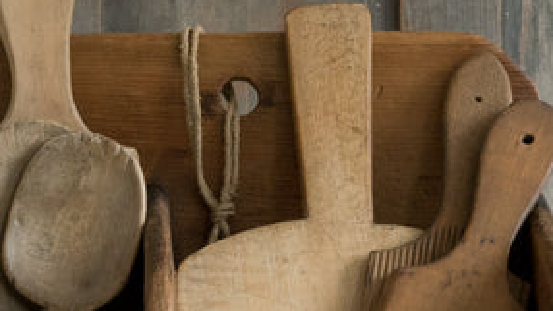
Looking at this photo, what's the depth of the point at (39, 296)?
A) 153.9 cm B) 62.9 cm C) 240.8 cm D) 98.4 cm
D
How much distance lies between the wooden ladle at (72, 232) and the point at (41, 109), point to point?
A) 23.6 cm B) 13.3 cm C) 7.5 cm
C
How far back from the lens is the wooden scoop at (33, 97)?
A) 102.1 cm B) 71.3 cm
A
